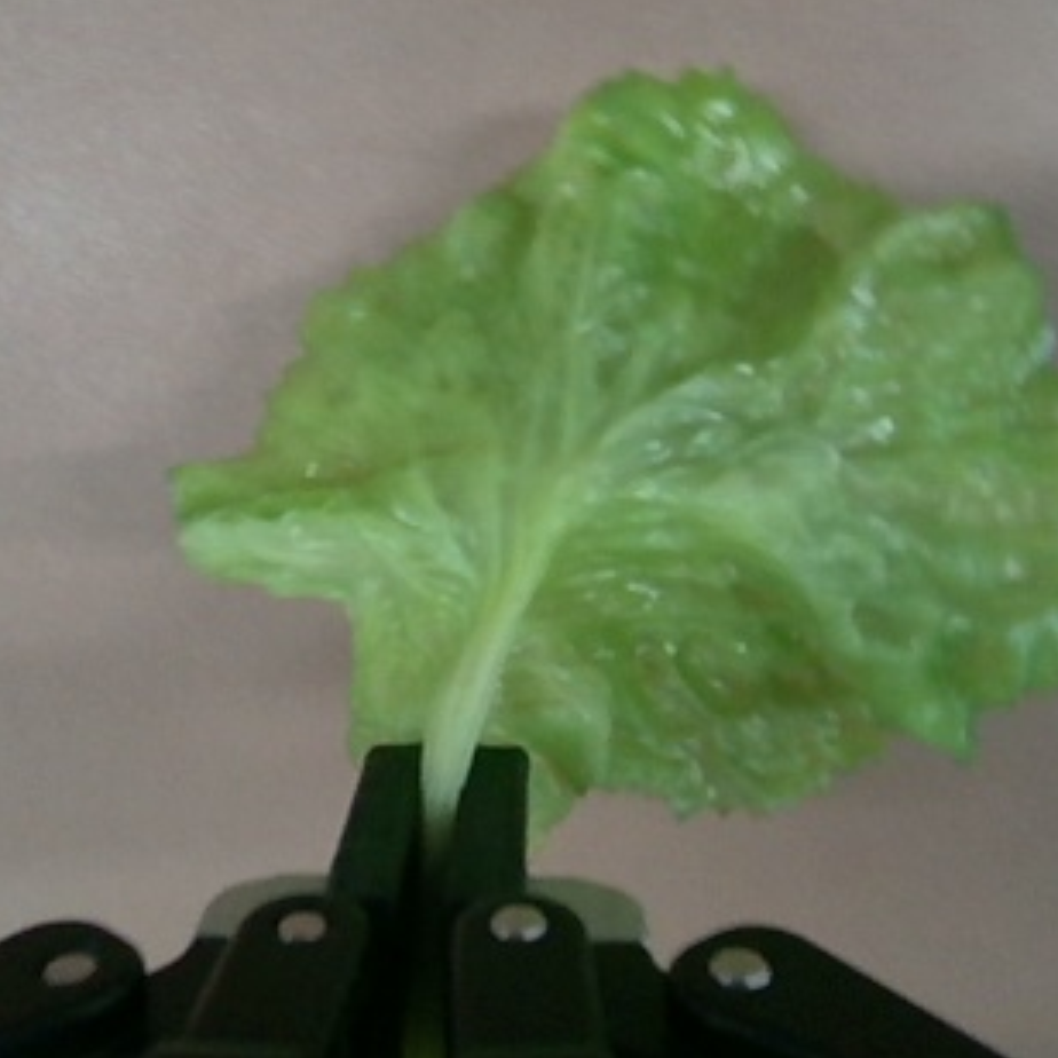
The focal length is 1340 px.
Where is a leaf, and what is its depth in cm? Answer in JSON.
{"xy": [678, 468], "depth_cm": 19.8}
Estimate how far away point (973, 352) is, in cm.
20.9
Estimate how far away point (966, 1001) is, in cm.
25.1
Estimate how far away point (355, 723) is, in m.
0.191
